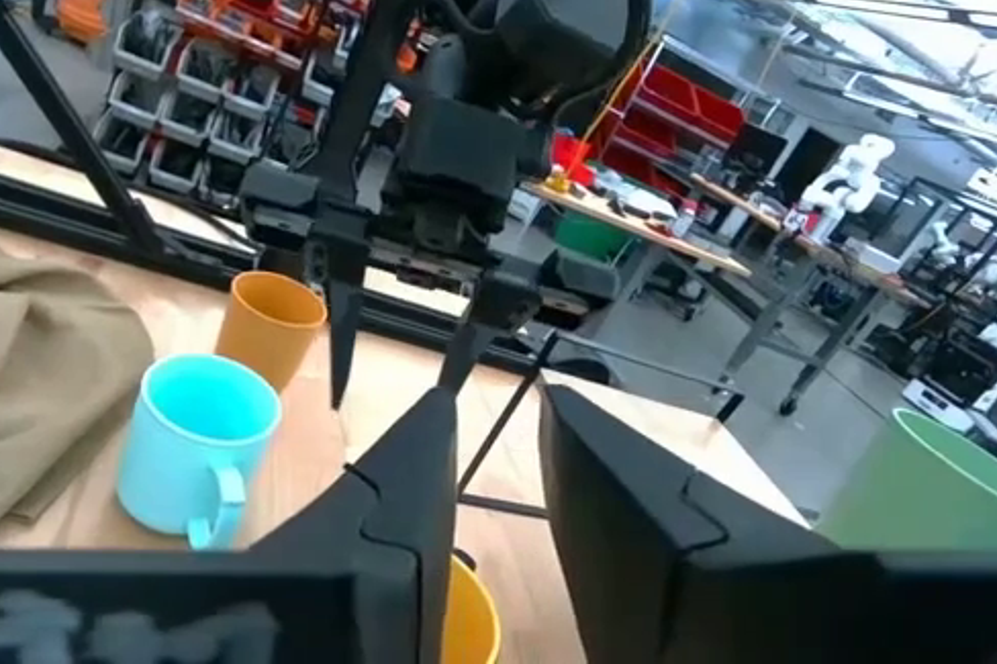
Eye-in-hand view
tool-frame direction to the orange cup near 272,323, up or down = down
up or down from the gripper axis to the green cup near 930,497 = down
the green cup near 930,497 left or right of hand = right
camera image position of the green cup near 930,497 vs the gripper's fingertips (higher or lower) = lower
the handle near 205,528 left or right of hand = left
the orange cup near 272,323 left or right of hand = left
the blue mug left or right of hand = left
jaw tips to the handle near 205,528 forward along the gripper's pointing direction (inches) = 9
